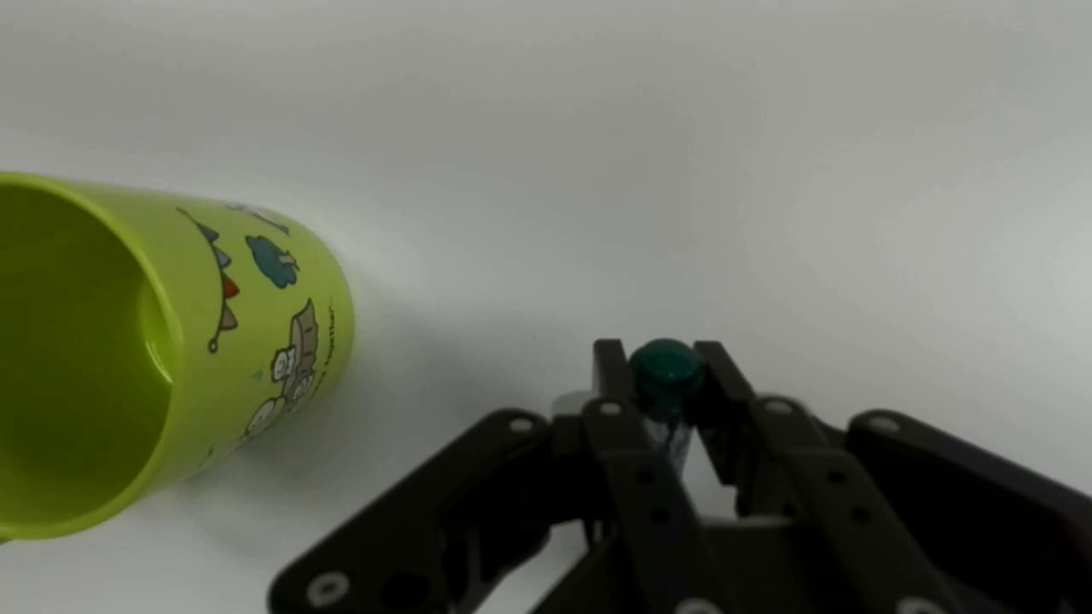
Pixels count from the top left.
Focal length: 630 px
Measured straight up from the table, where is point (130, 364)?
2.2 cm

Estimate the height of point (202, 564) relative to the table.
0.0 cm

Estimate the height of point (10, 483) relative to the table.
8.1 cm

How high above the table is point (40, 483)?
7.7 cm

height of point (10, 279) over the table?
6.2 cm

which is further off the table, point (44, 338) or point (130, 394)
Point (44, 338)

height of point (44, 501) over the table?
8.3 cm

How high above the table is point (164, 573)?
0.0 cm

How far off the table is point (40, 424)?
6.2 cm

